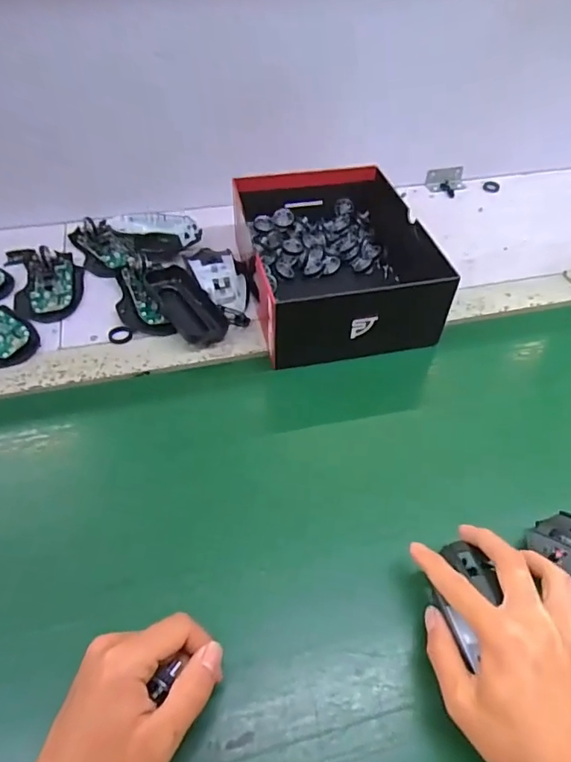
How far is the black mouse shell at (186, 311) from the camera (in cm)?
56.0
